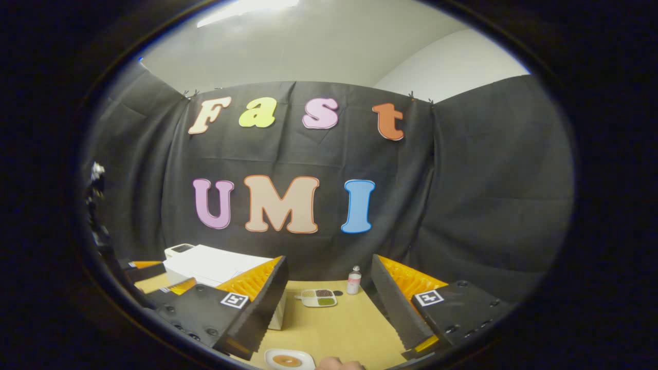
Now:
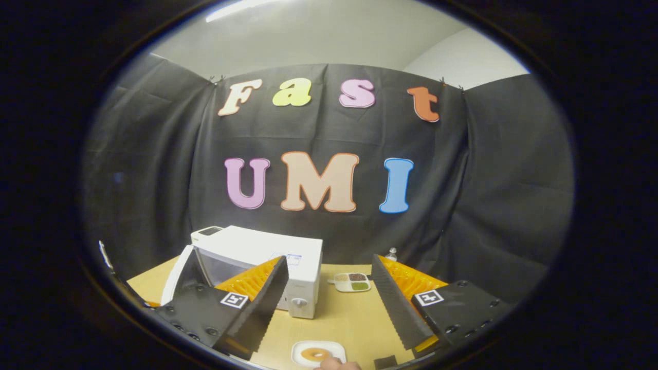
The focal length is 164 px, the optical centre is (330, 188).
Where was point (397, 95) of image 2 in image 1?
[361, 114]
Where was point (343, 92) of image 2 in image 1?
[306, 112]
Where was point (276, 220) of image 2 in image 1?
[241, 241]
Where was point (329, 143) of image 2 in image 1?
[291, 166]
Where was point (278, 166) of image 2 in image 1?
[241, 189]
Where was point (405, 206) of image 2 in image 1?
[367, 226]
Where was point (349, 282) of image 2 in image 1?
[316, 298]
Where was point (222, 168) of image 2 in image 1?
[191, 188]
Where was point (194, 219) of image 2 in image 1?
[167, 237]
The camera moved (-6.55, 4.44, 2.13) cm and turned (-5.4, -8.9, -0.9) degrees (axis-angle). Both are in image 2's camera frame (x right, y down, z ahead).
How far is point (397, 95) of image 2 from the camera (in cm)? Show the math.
In image 1: (361, 114)
Lens distortion: too large to triangulate
Depth ≈ 71.6 cm
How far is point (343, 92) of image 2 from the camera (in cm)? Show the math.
In image 1: (306, 112)
Lens distortion: too large to triangulate
Depth ≈ 72.0 cm
